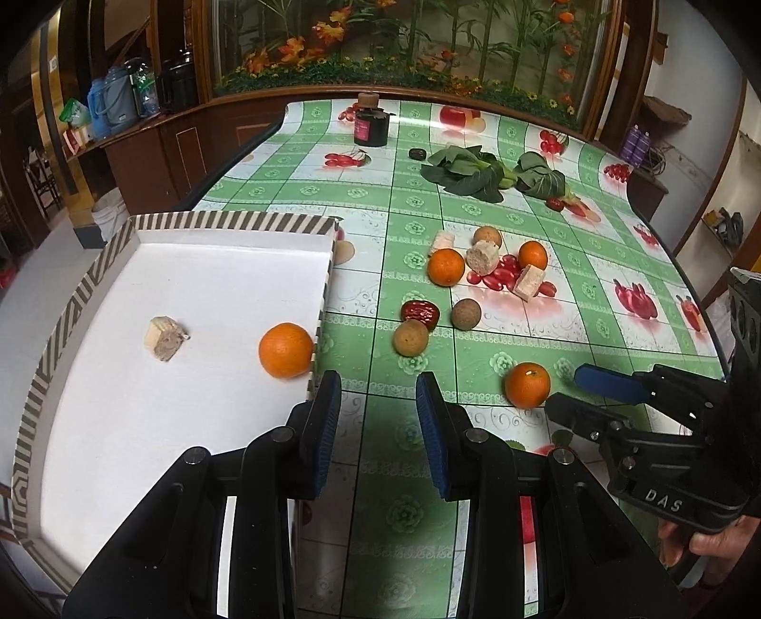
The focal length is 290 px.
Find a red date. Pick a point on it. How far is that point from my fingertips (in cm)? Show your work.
Where the fingertips would meet: at (376, 388), depth ≈ 13.1 cm
Red date: at (420, 312), depth ≈ 20.1 cm
Forward = object depth - fingertip depth = 20.1 - 13.1 = 7.0 cm
Right of the fingertips ≈ 3.0 cm
Down from the fingertips ≈ -3.4 cm
Straight-line distance = sqrt(forward^2 + right^2 + down^2) = sqrt(7.0^2 + 3.0^2 + (-3.4)^2) = 8.3 cm
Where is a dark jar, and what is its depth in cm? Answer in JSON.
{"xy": [371, 126], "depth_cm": 39.8}
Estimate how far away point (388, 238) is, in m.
0.273
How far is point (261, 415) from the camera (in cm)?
15.8
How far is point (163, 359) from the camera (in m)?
0.164
